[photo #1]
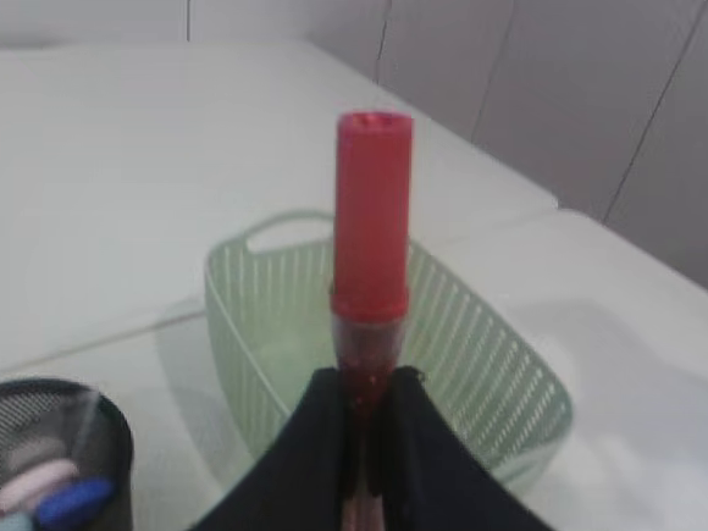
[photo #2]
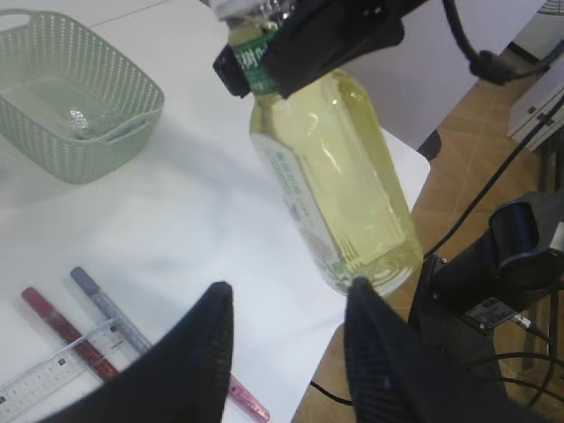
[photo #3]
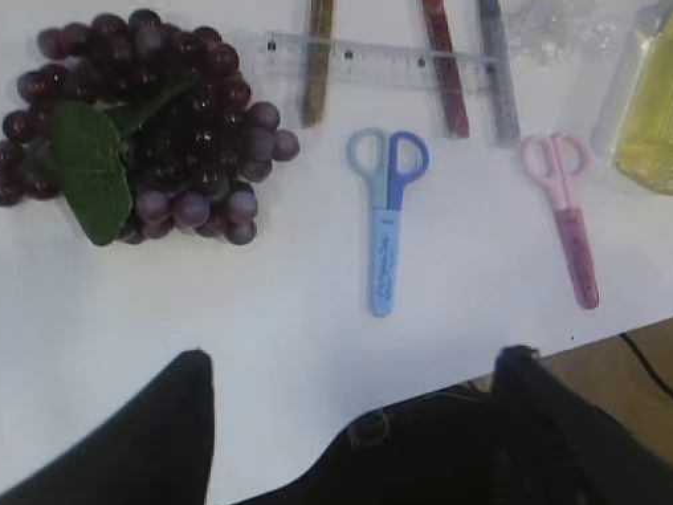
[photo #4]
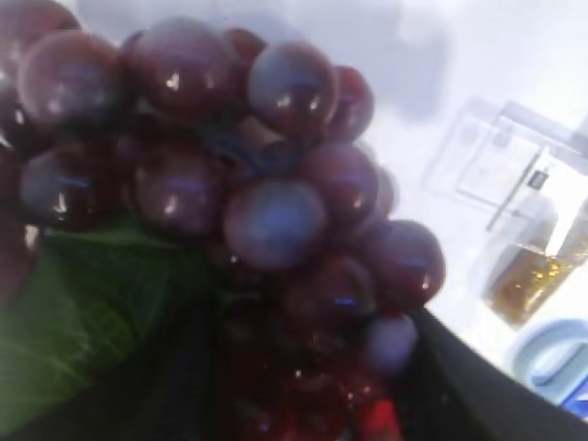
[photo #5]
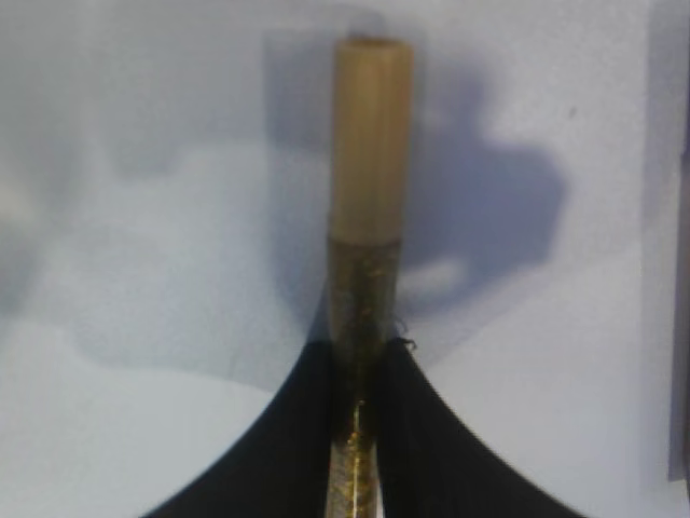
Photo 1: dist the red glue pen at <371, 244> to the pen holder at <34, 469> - 7.4 in
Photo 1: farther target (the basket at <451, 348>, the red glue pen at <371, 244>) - the basket
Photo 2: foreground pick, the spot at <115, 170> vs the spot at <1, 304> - the spot at <1, 304>
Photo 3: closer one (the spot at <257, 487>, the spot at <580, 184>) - the spot at <257, 487>
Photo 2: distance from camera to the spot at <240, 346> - 18.5 in
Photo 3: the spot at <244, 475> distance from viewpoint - 14.7 in
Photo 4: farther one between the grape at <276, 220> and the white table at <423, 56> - the white table
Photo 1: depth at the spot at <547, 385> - 13.7 in
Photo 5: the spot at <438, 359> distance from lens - 4.8 in
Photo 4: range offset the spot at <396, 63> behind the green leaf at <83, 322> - 1.1 in
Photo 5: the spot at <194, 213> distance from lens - 4.0 in
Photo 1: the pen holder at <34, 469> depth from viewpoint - 8.6 in
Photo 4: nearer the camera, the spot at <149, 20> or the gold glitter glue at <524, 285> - the spot at <149, 20>
